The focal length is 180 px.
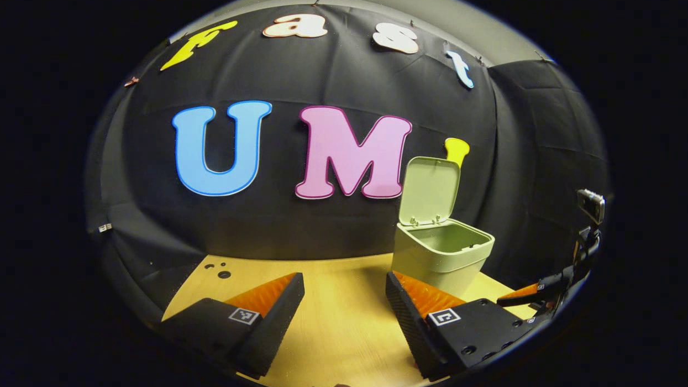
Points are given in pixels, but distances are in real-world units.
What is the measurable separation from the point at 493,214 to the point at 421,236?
0.66 metres

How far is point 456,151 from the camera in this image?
0.61 metres

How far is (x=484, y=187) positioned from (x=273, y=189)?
0.98 m

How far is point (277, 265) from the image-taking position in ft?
1.96

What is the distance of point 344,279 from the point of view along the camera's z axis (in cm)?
54.8

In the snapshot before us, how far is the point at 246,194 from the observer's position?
465mm

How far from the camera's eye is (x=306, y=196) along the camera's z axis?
0.51 meters

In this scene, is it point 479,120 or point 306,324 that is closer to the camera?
point 306,324

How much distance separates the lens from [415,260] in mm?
320

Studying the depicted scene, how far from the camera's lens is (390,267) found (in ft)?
2.04

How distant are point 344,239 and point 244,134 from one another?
493 millimetres

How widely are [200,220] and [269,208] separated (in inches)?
10.49

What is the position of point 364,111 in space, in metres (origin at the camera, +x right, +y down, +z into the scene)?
(0.063, -0.286, 0.488)

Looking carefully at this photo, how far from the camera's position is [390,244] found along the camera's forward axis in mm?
653

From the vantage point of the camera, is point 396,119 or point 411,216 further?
point 396,119

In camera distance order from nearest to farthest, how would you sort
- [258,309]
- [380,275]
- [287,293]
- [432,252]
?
[258,309] → [287,293] → [432,252] → [380,275]

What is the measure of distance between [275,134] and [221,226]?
379 millimetres

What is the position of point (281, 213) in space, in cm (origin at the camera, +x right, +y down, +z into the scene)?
(-19.3, 6.9, 51.5)

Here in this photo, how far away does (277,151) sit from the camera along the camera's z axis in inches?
17.94

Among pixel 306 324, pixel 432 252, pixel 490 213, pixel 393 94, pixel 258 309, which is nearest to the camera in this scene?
pixel 258 309

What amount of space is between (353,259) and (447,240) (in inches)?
14.93

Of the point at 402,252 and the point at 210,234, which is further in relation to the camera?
the point at 210,234

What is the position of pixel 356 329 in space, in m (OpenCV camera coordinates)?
(0.033, 0.394, 0.326)
